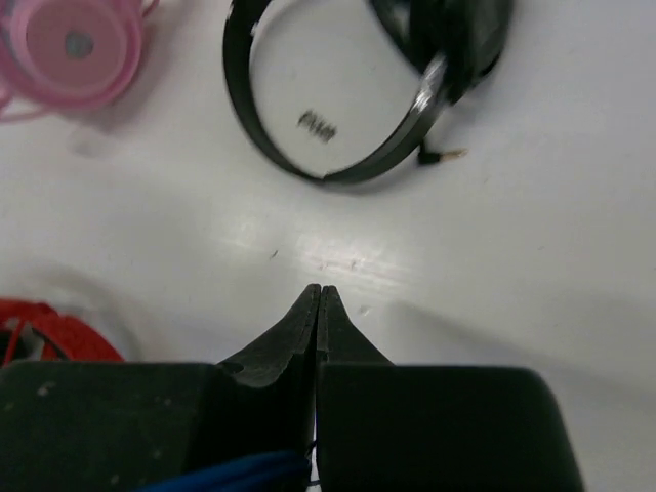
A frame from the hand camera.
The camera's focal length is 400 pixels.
The table located at (492, 256) closer than 100 mm to the lens? Answer: nope
distance camera the spot at pixel (112, 298) Answer: about 290 mm
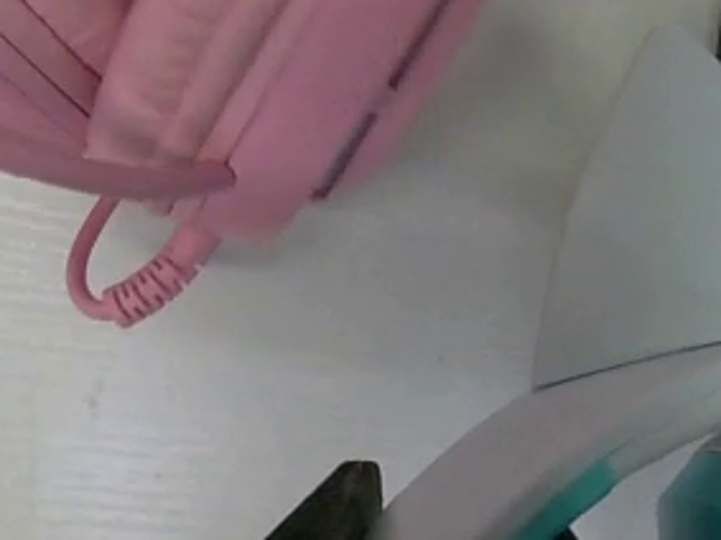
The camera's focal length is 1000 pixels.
The spot at pixel (350, 340) closer than 370 mm to the lens? Answer: yep
distance camera the spot at pixel (526, 98) Answer: about 266 mm
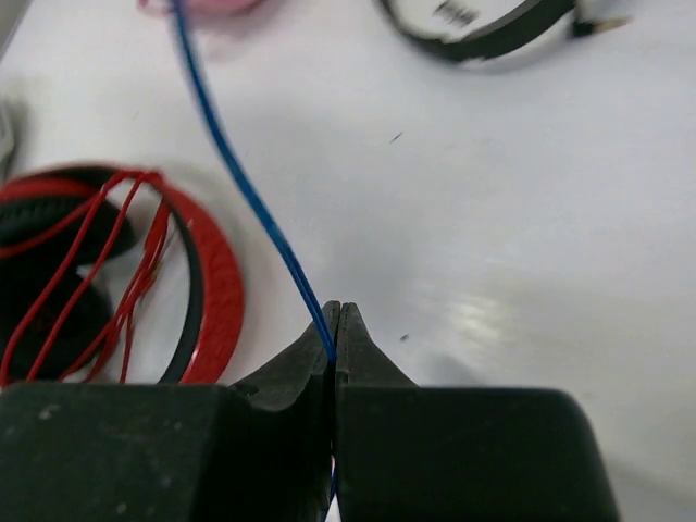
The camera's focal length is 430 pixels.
The black headband located at (479, 33) closer than 400 mm to the lens? Answer: yep
distance camera the white desk located at (491, 218) Answer: about 221 mm
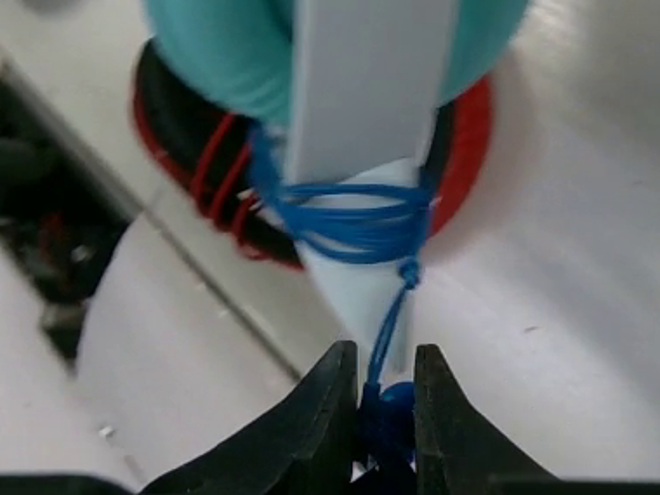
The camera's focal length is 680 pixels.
The spot at pixel (316, 469) closer than 40 mm to the lens? Answer: nope
distance camera the spot at pixel (478, 362) Answer: about 320 mm
